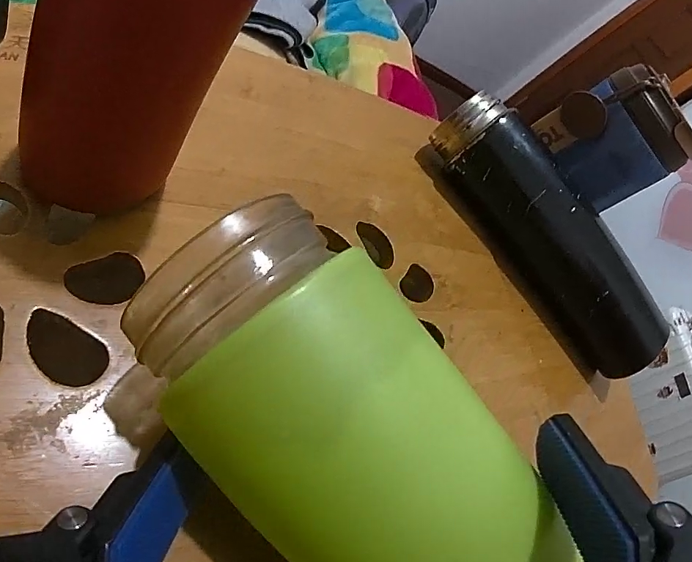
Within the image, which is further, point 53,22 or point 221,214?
point 221,214

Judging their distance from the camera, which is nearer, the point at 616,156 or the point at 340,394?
the point at 340,394

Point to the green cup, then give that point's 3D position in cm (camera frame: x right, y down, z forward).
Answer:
(372, 456), at (0.5, 3.3, 8.1)

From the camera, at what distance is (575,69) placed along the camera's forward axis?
2.048 m

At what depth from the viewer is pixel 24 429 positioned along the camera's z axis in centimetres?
9.2

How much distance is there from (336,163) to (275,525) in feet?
0.593

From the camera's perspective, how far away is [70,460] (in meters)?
0.096

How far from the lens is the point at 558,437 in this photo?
94 mm

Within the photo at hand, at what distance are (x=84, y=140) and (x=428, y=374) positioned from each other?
110 millimetres

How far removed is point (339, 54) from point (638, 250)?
3.802 ft

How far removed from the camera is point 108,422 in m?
0.107

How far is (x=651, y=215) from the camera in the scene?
120.0cm

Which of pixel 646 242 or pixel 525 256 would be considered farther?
pixel 646 242

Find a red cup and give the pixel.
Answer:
[138,24]

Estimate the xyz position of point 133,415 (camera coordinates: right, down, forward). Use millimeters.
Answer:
(-60, 37, 113)

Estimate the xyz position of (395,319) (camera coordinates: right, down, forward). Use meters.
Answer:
(0.010, 0.008, 0.093)

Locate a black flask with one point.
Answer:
[548,245]

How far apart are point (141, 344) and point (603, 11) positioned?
275.1 cm

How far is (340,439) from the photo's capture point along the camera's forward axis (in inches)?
3.18

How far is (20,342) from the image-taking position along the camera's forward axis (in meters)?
0.102
